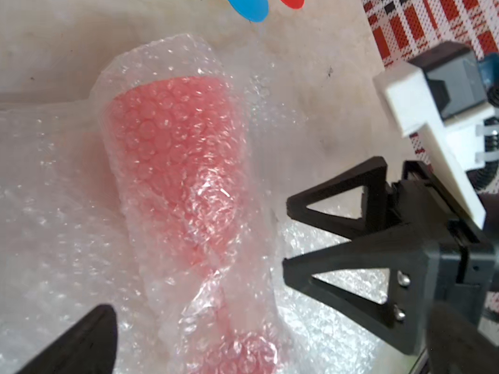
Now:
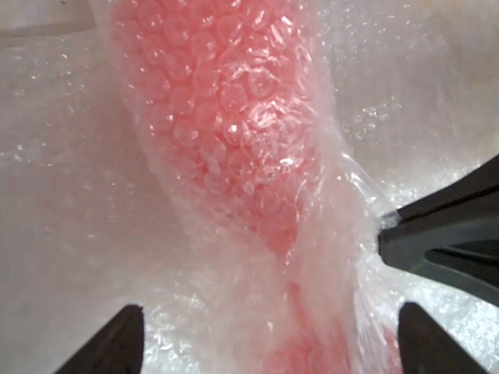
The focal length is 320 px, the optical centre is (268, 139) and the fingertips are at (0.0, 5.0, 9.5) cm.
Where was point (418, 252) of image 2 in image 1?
[306, 276]
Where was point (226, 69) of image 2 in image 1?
[192, 147]
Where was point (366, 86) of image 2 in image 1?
[265, 162]
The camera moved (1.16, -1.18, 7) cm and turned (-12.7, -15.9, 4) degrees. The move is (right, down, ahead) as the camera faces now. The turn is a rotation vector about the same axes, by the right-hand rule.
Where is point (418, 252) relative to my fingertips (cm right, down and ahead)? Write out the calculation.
Match in image 1: (306, 276)
Lens distortion: small, but non-square pixels can throw off triangulation
Depth by eye ≈ 12.7 cm
Right of the camera ≈ 5.9 cm
Down from the camera ≈ 4.2 cm
Offset = (right, down, depth) - fingertips = (5.9, 4.2, 12.7) - (0.0, 5.0, 9.5) = (5.9, -0.8, 3.2) cm
Between the fingers? no
